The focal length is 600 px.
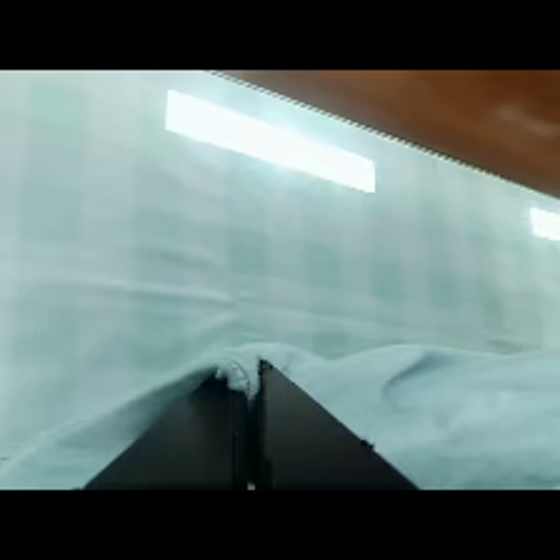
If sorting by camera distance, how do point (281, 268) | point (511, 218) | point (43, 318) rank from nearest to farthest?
point (43, 318), point (281, 268), point (511, 218)

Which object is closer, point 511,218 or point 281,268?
point 281,268

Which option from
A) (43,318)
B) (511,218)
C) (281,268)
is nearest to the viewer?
(43,318)

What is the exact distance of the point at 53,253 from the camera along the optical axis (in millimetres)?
382

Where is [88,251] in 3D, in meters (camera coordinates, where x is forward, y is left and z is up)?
(0.395, 0.113, 0.025)

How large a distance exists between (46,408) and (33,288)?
7.4 centimetres

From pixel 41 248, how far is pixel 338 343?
0.247m

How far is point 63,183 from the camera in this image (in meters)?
0.398

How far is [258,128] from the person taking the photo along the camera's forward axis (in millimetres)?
505

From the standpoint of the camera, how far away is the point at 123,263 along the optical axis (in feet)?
1.335

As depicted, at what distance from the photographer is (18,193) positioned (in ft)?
1.245

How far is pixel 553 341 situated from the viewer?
67.1 cm

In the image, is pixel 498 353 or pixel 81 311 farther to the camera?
pixel 498 353

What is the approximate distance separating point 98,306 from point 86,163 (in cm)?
10.0

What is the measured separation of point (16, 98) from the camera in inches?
15.55

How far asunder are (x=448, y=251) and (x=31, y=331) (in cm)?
41.4

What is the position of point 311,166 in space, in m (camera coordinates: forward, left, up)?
(0.528, -0.044, 0.109)

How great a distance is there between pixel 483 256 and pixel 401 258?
0.127m

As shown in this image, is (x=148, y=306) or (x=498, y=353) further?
(x=498, y=353)

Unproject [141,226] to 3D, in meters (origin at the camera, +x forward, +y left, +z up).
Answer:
(0.421, 0.084, 0.045)

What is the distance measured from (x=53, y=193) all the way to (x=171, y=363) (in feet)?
0.448

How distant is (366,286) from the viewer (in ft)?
1.743

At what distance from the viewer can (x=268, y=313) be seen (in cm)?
46.5
